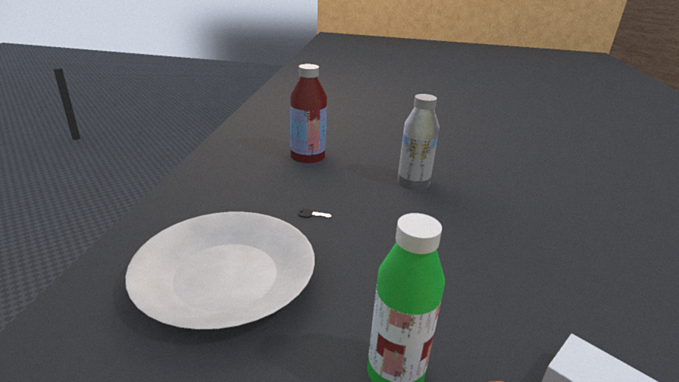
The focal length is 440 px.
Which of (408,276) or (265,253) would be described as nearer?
(408,276)

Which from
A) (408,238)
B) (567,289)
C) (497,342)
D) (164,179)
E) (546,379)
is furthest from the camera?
(164,179)

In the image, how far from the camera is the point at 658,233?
576mm

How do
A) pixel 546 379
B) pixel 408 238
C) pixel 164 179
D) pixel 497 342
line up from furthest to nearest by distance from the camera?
pixel 164 179 → pixel 497 342 → pixel 546 379 → pixel 408 238

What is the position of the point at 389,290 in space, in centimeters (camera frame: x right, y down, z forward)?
(3.5, 7.0, 30.5)

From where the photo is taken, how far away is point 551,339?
0.407 meters

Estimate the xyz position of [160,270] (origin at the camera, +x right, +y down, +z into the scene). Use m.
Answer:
(-0.185, 0.082, 0.450)

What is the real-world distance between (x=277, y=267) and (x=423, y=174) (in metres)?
0.272

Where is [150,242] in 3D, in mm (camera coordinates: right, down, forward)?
(-203, 56, 470)

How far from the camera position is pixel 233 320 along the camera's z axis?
1.264ft

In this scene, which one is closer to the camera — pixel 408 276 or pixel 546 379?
pixel 408 276

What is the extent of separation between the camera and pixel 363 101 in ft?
3.287

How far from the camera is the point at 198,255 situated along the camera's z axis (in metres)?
0.483

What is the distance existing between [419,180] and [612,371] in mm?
348

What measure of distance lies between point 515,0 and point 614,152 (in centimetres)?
104.7

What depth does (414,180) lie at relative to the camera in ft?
2.099

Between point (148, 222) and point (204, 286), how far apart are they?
153 mm

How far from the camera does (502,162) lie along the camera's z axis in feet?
2.450

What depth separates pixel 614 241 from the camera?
55.4 cm

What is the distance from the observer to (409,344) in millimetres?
320

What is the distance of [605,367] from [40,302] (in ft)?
1.652

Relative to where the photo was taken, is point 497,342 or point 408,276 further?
point 497,342

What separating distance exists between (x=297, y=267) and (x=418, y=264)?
7.52 inches
